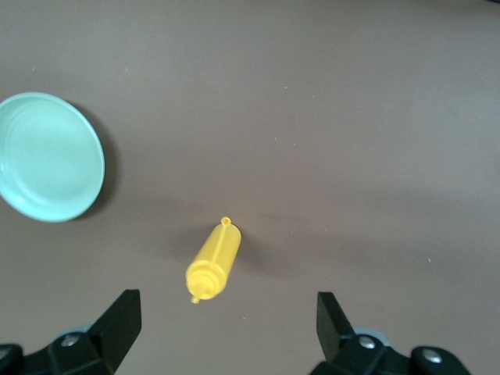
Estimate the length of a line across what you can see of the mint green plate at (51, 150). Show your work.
Physical span ≈ 19.9 cm
Edge pixels: (52, 95), (52, 221)
Apparent span = 221 − 95 = 126 px
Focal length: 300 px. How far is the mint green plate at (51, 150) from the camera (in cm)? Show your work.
Depth = focal length × physical span ÷ apparent span = 300 × 19.9 ÷ 126 = 47.4 cm
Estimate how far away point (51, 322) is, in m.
0.565
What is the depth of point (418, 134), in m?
0.426
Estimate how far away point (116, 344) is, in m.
0.122
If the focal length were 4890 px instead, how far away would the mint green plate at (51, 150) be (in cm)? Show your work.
Depth = focal length × physical span ÷ apparent span = 4890 × 19.9 ÷ 126 = 772.3 cm
